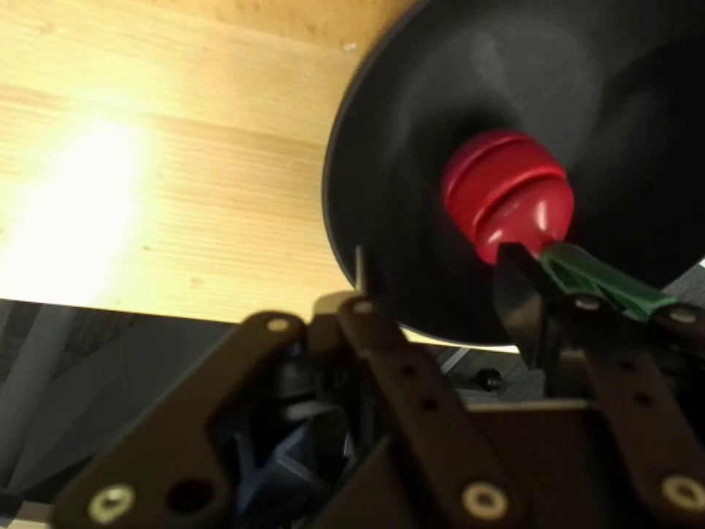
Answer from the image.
Looking at this photo, what's the depth of point (x=7, y=43)? -> 23.8 cm
point (x=1, y=242) further from lens than point (x=131, y=67)
(Y/N) -> Y
Tell me the distance from the viewpoint to point (x=78, y=293). -> 32.9 cm
quick check: point (x=554, y=471) or point (x=209, y=67) closer to cam? -> Point (x=554, y=471)
From the camera, how far is point (x=639, y=267)? -> 27.0 cm
